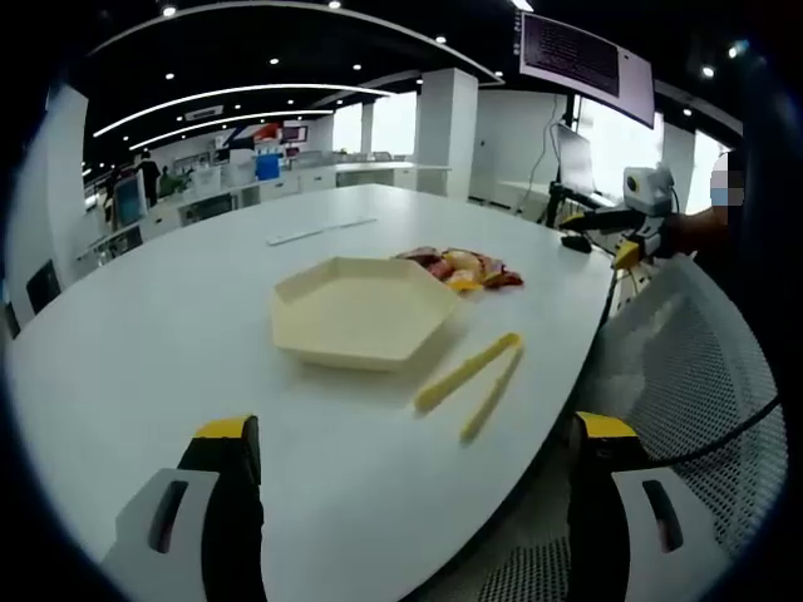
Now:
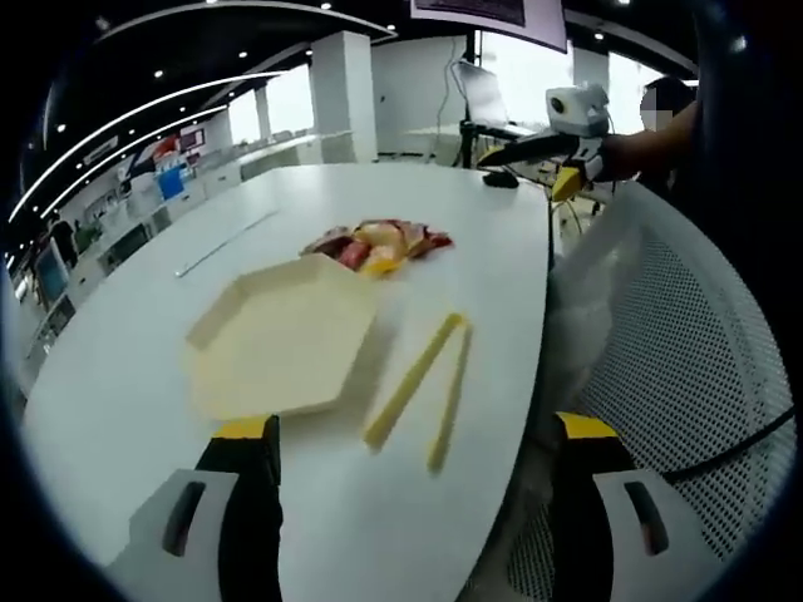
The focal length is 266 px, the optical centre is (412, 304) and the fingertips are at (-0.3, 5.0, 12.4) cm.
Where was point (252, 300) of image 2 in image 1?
[341, 280]
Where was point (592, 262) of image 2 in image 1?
[637, 320]
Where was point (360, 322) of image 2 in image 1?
[432, 320]
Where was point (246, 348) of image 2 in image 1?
[328, 312]
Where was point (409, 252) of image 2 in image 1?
[486, 282]
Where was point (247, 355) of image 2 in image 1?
[328, 318]
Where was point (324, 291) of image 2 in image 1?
[408, 290]
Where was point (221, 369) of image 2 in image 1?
[300, 321]
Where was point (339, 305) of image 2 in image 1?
[417, 303]
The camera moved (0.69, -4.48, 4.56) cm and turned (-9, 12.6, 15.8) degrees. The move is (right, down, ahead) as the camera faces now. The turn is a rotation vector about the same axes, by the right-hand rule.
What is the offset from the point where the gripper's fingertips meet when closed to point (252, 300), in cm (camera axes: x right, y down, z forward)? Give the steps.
In image 1: (341, 280)
Lens distortion: noticeable, but triangulation still works here
Without the rotation = (341, 280) rotated by (9, -12.6, -15.8) degrees = (261, 265)
Parallax in y = 265 − 300 = -35 px
Pixels from centre = 265 − 304 = -39 px
Depth = (focal length × move down − pixels from centre × move ahead) ÷ parallax = (266 × (-4.48) − (-39) × 4.56) ÷ (-35) = (-1191.68 − (-177.84)) ÷ (-35) = -1013.84 ÷ (-35) = 29.0 cm
Right of the camera ≈ -20.0 cm
Down from the camera ≈ -0.6 cm
From the fingertips = (right, down, depth) − fingertips = (-20.0, -0.6, 29.0) − (-0.3, 5.0, 12.4) = (-19.7, -5.6, 16.6) cm
Between the fingers? no
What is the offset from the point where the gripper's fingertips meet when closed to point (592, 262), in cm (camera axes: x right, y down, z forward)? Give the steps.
In image 1: (637, 320)
Lens distortion: too large to triangulate
Estimated depth ≈ 24.6 cm
Right of the camera ≈ 20.3 cm
Down from the camera ≈ -4.7 cm
From the fingertips = (right, down, depth) − fingertips = (20.3, -4.7, 24.6) − (-0.3, 5.0, 12.4) = (20.6, -9.7, 12.2) cm
Between the fingers? no
